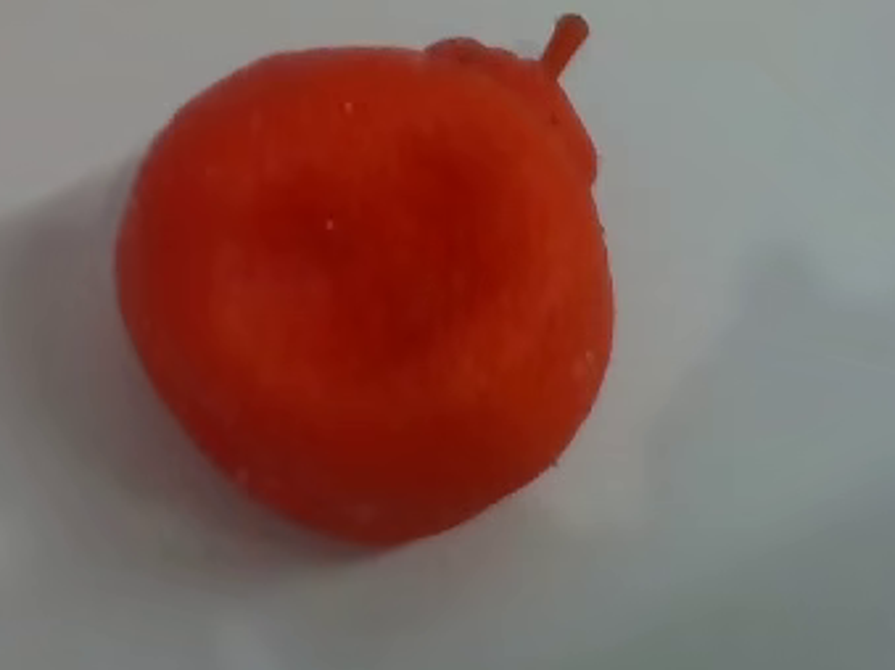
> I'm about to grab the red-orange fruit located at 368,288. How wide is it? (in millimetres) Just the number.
79
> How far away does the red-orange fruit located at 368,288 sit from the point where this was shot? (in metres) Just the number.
0.251
